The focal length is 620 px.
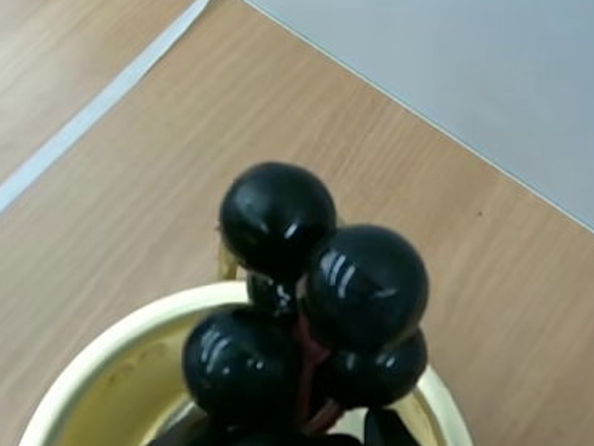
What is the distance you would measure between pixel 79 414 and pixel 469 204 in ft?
0.683

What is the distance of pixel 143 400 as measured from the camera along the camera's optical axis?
265 mm

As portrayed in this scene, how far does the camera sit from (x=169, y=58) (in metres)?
0.381

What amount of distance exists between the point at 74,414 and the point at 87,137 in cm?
18.0

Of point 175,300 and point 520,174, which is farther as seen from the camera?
point 520,174

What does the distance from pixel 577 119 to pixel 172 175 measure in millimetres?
208

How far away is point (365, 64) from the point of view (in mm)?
350

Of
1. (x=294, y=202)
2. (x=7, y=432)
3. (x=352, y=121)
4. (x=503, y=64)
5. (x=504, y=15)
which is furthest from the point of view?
(x=352, y=121)

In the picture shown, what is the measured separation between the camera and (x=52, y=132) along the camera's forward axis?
0.369 meters

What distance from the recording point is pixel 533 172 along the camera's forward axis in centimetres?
31.0

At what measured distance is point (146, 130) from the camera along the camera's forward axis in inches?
14.27

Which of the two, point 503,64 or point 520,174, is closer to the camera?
point 503,64

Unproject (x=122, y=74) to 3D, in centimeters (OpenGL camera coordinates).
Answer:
(-10.0, 8.6, -38.0)

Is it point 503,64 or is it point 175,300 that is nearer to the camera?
point 175,300

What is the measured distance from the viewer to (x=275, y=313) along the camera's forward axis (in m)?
0.114

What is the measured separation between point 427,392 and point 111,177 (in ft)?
0.718

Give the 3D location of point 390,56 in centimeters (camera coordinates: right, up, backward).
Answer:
(4.9, 8.6, -32.6)

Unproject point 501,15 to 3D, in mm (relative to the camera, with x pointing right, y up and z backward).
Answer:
(80, 82, -242)

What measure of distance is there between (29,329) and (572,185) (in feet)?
0.915

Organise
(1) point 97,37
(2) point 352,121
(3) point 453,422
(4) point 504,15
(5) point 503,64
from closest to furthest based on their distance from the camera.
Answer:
(3) point 453,422
(4) point 504,15
(5) point 503,64
(2) point 352,121
(1) point 97,37

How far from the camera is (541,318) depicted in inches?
11.55

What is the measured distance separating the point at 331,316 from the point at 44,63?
1.126 feet

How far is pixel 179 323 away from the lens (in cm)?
24.1
